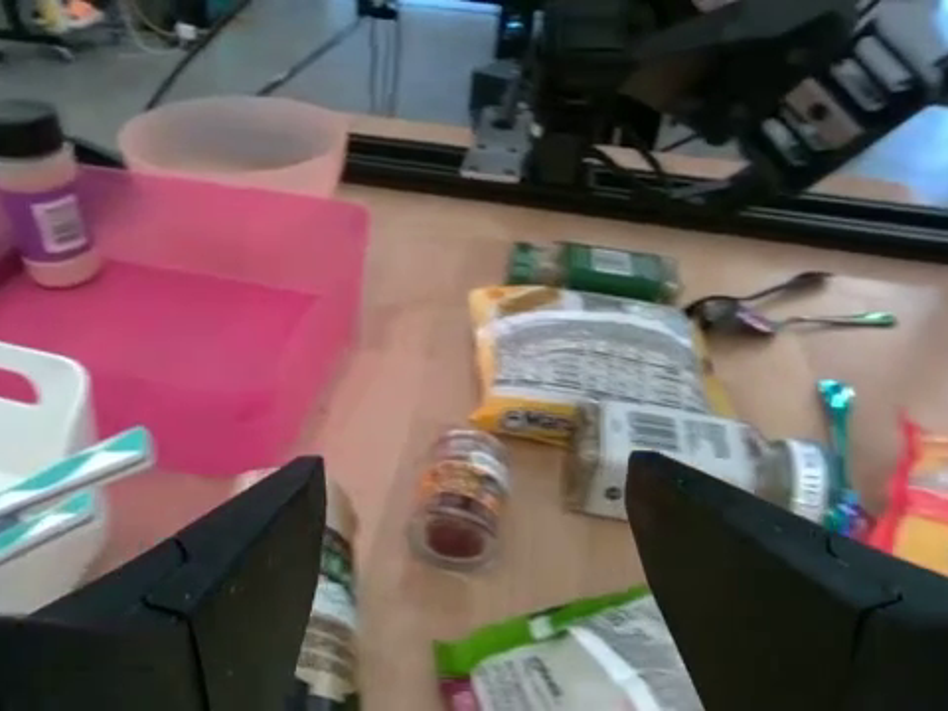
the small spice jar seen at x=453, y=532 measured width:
1.4in
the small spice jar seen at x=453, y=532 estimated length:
2.4in
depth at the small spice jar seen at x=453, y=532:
10.5in
